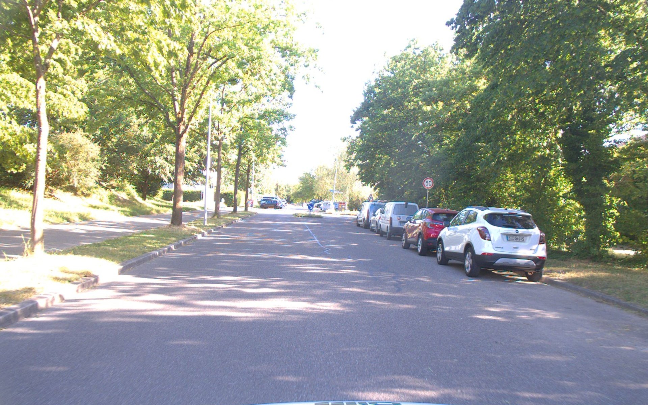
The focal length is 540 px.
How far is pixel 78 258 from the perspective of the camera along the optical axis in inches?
436

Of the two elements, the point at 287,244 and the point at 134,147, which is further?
the point at 134,147

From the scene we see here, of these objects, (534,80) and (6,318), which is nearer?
(6,318)

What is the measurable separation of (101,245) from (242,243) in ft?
18.6

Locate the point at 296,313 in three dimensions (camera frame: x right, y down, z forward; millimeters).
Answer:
(-449, 1501, 7524)

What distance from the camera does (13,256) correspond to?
11.8m

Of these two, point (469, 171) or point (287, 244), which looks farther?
point (469, 171)

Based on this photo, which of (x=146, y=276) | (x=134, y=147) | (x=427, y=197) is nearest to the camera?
(x=146, y=276)

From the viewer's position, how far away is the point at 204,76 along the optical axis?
2277cm

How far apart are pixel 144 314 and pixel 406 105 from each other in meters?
27.4

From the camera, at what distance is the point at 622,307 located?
380 inches

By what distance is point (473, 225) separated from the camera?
13422 millimetres

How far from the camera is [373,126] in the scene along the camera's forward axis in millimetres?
33210

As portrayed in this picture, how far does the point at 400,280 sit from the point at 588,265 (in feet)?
23.7

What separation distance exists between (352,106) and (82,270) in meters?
40.9

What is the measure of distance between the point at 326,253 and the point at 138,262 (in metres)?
5.76

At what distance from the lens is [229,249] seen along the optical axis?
17.1m

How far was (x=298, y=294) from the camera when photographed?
29.9 ft

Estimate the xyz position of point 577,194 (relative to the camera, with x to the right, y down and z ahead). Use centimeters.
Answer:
(823, -13, 1809)

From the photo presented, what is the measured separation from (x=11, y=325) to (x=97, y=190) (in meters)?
29.9

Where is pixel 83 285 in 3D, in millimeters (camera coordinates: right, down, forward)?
(-4045, 1355, 8957)

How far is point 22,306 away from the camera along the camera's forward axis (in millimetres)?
7020

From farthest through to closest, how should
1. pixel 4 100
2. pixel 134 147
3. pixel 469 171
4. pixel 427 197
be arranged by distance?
pixel 134 147, pixel 427 197, pixel 469 171, pixel 4 100
